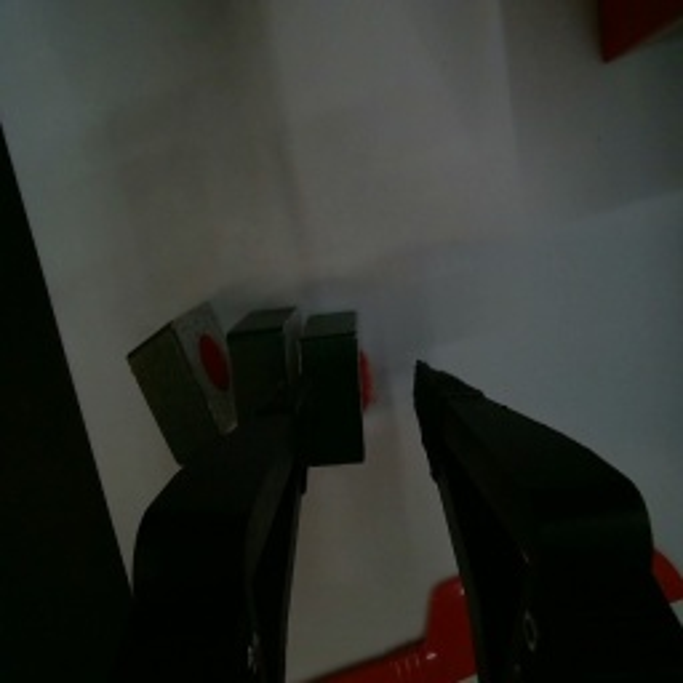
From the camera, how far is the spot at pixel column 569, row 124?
That's 16.6 centimetres.
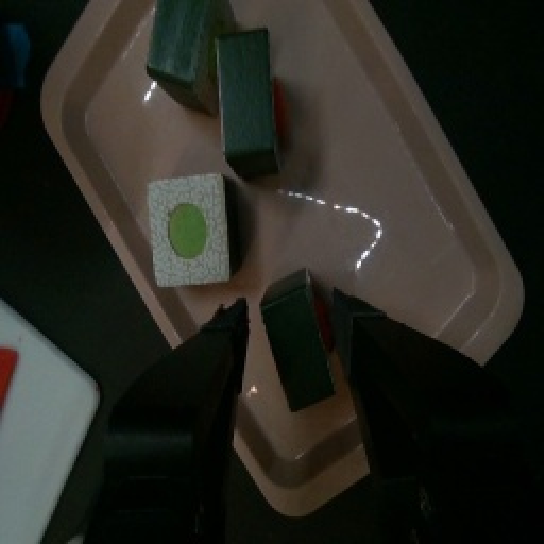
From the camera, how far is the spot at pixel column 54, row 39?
That's 16.4 centimetres.
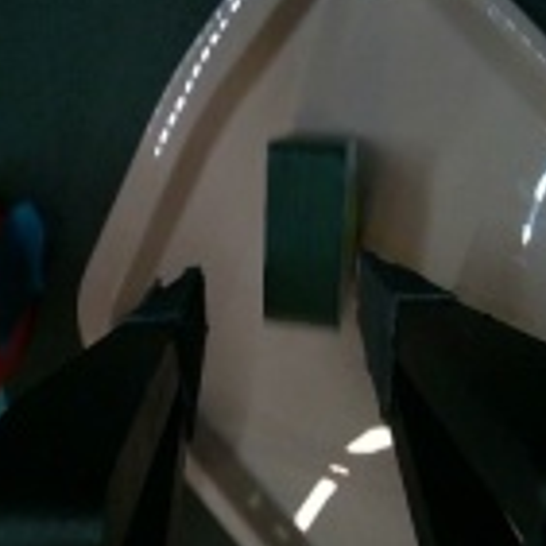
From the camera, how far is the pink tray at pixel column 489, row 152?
That's 17.8 centimetres.
